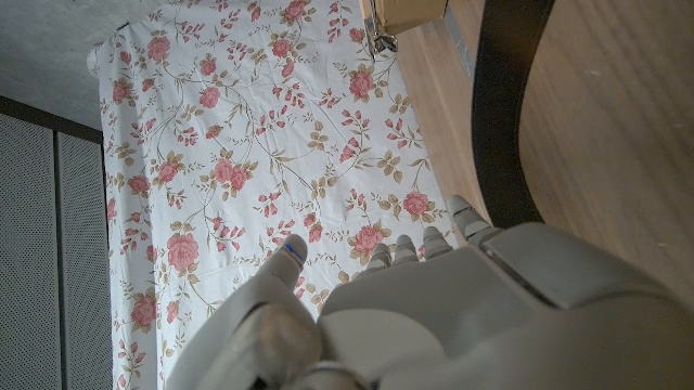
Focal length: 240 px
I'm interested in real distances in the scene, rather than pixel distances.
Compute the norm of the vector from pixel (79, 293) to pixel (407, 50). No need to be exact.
58 in

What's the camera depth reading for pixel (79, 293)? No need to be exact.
39 in

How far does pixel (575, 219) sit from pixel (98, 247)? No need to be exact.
65 in

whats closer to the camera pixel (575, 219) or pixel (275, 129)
pixel (575, 219)

